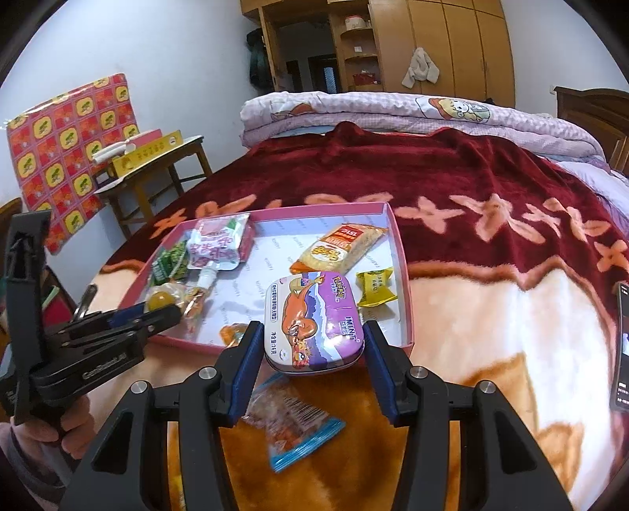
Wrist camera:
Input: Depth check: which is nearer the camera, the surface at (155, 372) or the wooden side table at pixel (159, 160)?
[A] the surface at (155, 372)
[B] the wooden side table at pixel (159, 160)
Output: [A] the surface at (155, 372)
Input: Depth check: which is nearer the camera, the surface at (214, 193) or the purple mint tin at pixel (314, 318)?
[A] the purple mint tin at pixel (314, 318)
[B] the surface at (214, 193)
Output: [A] the purple mint tin at pixel (314, 318)
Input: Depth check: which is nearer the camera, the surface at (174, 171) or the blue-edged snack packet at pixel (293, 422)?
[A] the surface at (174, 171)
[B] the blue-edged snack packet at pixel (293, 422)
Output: [B] the blue-edged snack packet at pixel (293, 422)
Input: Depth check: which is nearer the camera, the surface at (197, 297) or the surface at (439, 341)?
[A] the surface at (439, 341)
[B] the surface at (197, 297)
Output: [A] the surface at (439, 341)
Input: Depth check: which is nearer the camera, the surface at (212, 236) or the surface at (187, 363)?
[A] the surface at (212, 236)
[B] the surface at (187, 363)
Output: [B] the surface at (187, 363)
